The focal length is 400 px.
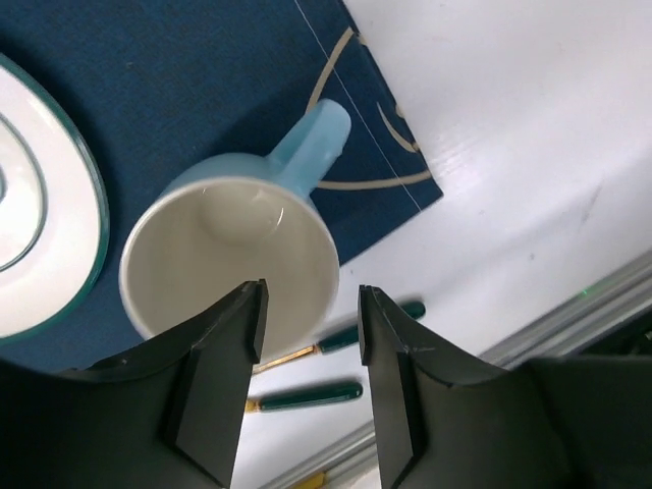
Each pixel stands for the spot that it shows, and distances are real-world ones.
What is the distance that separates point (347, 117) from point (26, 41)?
0.166m

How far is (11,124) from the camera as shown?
0.202 meters

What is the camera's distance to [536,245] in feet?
0.986

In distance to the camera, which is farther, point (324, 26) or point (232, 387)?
point (324, 26)

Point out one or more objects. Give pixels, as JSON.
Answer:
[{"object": "light blue mug", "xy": [229, 256]}]

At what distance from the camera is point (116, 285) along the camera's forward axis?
0.251m

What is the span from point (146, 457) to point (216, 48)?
20.1 cm

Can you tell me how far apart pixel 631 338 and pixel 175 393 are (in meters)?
0.418

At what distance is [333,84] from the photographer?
22.6cm

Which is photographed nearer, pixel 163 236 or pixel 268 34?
pixel 163 236

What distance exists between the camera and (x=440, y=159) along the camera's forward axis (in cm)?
25.8

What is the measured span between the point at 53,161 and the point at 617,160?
0.361m

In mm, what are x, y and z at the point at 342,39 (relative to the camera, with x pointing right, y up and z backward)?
(9, 114, -217)

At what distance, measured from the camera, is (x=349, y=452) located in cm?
36.1

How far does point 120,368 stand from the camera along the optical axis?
0.072 metres

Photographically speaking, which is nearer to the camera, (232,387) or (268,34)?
(232,387)

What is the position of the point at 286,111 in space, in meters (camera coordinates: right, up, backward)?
(-0.022, 0.078, -0.227)

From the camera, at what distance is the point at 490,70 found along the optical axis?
0.240 m
